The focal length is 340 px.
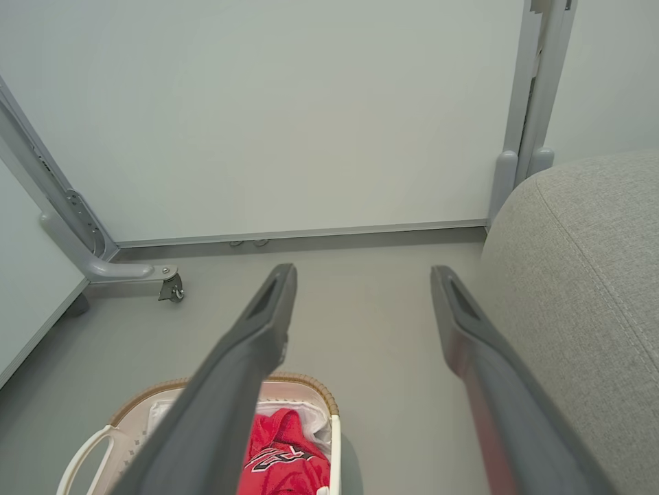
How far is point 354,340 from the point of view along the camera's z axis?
637 mm

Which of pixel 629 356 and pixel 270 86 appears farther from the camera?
pixel 270 86

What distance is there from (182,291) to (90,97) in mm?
430

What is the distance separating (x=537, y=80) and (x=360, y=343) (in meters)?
0.56

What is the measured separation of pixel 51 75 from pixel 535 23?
2.819 ft

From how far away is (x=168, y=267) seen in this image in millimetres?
785

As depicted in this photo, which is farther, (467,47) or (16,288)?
(16,288)

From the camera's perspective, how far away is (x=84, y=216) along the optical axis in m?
0.84

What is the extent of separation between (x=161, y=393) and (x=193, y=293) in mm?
385

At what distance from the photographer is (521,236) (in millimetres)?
362

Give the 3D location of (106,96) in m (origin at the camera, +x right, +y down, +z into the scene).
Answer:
(-0.425, -0.288, 0.655)

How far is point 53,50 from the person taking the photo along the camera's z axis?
1.996 ft

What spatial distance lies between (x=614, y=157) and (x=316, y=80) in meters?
0.46

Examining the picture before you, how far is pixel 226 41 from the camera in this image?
572 millimetres

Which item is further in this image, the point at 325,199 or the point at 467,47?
the point at 325,199

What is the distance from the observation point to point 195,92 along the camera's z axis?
0.63m

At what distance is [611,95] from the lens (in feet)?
1.80

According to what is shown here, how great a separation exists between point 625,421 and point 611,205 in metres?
0.19

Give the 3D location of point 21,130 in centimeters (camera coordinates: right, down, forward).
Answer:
(-63.3, -24.0, 70.3)

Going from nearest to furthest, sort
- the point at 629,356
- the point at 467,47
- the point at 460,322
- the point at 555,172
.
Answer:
1. the point at 460,322
2. the point at 629,356
3. the point at 555,172
4. the point at 467,47

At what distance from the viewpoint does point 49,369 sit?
2.346 feet

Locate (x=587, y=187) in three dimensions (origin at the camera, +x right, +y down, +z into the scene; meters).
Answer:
(0.268, -0.062, 0.329)

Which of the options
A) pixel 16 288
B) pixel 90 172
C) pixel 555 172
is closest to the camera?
pixel 555 172
